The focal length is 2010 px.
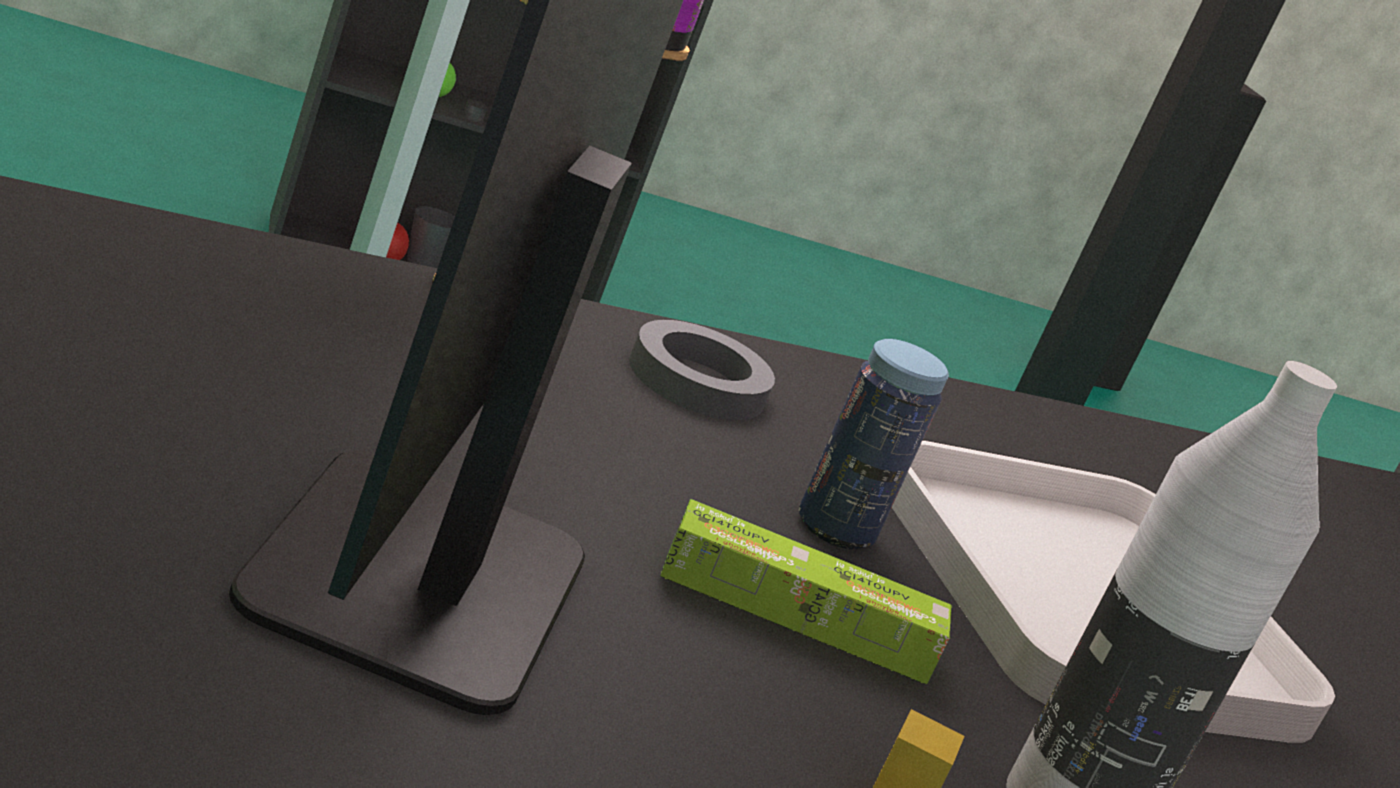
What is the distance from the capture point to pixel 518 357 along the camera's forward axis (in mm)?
1098

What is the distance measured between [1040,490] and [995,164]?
2.605 m

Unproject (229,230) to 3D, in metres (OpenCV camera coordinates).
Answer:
(-0.358, -0.124, 1.530)

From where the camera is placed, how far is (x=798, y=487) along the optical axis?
149.2cm

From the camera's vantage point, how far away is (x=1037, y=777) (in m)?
1.192

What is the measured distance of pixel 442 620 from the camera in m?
1.142

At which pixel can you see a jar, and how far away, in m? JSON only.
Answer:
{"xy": [873, 444], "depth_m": 1.389}

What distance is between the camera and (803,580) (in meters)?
1.284

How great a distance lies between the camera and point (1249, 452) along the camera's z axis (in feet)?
3.617

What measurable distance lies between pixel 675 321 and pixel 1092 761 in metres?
0.589

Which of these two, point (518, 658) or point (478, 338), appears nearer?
point (478, 338)

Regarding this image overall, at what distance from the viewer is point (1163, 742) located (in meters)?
1.154

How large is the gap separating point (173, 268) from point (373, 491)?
62.0cm

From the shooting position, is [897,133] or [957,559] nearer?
[957,559]

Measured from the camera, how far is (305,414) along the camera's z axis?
1319 millimetres

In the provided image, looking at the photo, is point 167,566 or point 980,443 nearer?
point 167,566

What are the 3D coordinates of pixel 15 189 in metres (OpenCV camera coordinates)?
(-0.497, -0.148, 1.459)

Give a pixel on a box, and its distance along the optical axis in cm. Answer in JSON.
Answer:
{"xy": [808, 591], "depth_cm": 128.6}

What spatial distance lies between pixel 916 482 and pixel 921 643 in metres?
0.228
